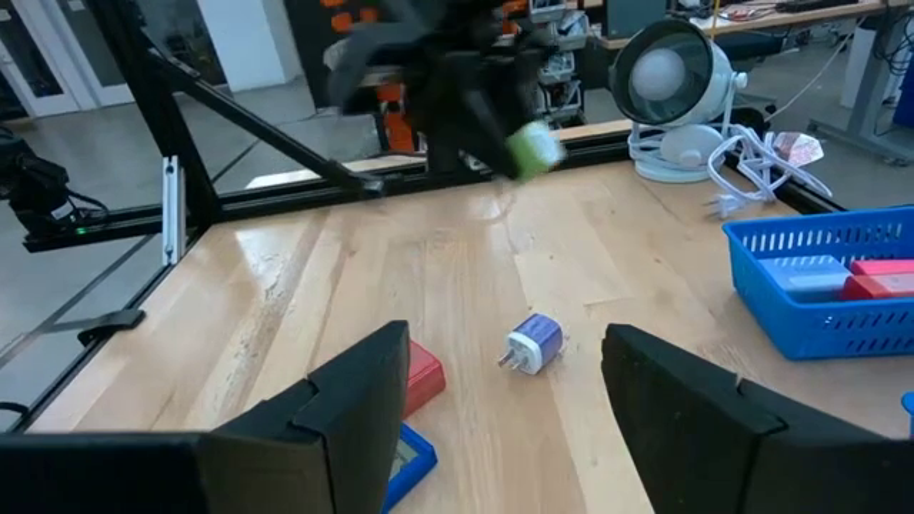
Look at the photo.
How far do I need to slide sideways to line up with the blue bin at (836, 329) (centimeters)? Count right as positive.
23.0
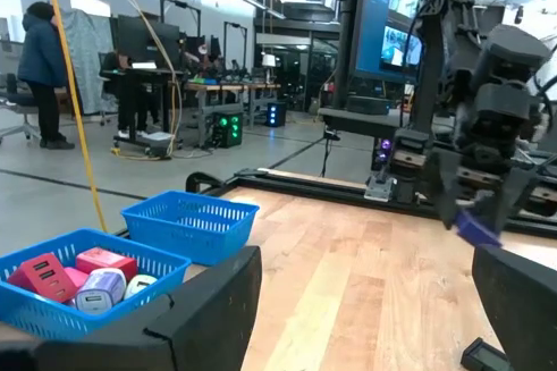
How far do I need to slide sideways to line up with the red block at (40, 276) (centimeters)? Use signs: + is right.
-26.1
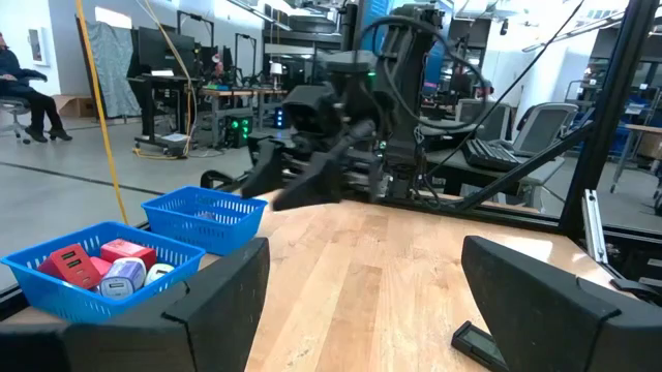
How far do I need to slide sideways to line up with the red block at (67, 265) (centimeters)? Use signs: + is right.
-26.1
